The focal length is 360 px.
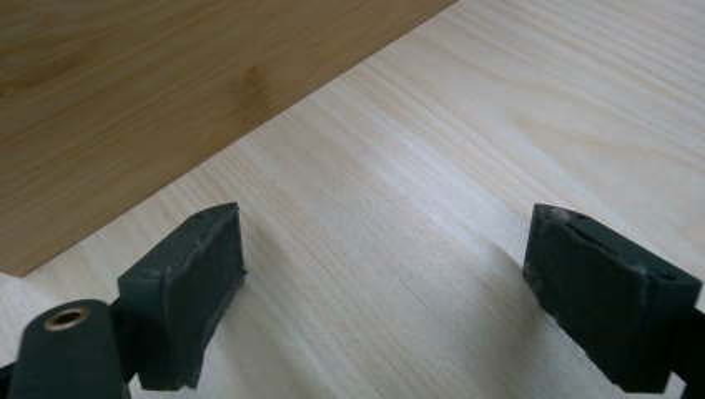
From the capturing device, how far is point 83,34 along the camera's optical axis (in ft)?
0.241

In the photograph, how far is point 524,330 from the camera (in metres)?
0.095

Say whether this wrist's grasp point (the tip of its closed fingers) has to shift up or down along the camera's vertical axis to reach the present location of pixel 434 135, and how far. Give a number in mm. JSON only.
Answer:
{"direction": "up", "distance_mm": 29}

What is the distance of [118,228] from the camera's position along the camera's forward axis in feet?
0.360

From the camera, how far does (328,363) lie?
0.091 m

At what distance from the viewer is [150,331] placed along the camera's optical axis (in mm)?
58

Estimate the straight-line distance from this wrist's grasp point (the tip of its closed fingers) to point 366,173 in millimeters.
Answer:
17

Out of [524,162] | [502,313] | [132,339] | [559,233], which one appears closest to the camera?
[132,339]

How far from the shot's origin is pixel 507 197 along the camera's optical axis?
115mm

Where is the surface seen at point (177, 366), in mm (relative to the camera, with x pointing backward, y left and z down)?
(-60, 29, 28)

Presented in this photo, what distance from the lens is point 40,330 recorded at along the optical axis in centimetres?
5.1

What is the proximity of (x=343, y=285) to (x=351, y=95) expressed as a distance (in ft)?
0.236

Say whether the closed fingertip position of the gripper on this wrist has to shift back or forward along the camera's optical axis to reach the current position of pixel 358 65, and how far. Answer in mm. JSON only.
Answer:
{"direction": "forward", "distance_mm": 31}

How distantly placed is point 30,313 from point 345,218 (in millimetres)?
90

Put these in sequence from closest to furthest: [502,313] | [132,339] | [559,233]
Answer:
[132,339] < [559,233] < [502,313]

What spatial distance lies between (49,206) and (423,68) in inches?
5.11

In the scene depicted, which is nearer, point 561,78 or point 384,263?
point 384,263

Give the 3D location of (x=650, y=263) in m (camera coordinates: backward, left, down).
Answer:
(-0.061, -0.051, 0.011)

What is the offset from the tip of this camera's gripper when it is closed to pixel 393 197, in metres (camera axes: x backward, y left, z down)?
(-0.003, -0.004, -0.007)

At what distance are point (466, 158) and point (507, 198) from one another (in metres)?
0.019

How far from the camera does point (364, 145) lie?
0.125 m

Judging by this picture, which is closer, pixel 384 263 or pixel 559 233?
pixel 559 233

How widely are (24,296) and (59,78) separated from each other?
2.54 inches

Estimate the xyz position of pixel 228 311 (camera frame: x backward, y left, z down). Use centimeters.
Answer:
(-9.8, 3.3, 3.1)

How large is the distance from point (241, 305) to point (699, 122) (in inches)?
6.62

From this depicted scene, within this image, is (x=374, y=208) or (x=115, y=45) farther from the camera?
(x=374, y=208)

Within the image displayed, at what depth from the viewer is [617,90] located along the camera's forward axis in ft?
0.451
